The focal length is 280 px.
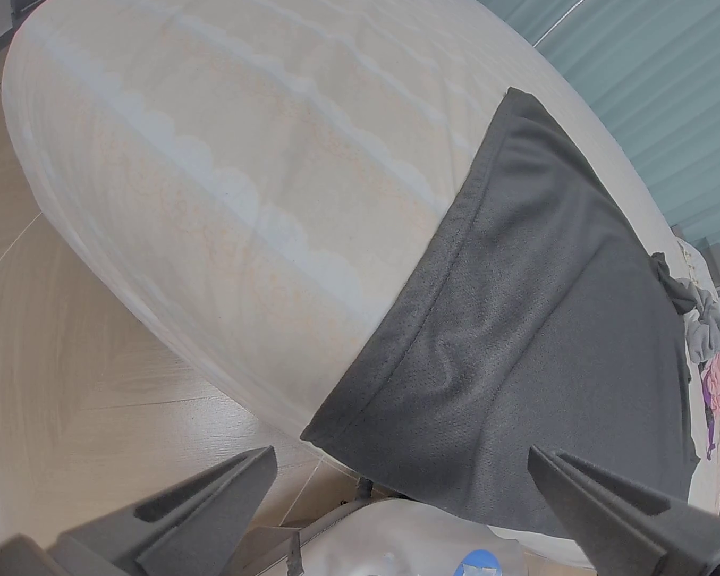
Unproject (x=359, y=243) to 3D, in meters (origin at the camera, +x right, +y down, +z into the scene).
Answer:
(0.000, -0.020, 0.121)

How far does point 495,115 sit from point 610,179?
37.8cm

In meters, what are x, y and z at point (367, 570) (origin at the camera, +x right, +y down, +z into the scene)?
(-0.004, 0.272, 0.186)

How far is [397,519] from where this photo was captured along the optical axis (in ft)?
0.787

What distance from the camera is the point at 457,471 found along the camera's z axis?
10.9cm

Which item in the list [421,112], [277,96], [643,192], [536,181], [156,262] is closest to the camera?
[156,262]

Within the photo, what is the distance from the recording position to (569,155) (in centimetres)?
26.7

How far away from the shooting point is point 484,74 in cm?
27.4

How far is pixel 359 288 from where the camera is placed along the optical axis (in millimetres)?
115

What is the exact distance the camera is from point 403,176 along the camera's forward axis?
0.476 ft

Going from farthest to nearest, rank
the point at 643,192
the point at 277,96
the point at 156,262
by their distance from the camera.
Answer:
the point at 643,192, the point at 277,96, the point at 156,262

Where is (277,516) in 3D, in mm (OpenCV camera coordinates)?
(-151, 368, 360)

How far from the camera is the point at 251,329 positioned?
0.357 ft

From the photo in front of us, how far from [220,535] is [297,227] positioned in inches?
4.34

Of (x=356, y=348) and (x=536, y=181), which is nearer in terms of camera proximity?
(x=356, y=348)

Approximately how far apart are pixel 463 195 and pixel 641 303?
1.033 feet

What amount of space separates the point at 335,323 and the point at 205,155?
0.094m

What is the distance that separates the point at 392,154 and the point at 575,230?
0.184 metres

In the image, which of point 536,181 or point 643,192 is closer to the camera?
point 536,181

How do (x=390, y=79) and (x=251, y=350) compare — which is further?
(x=390, y=79)

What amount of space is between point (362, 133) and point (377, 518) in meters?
0.350

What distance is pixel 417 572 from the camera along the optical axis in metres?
0.191

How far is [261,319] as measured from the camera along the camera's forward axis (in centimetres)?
10.8
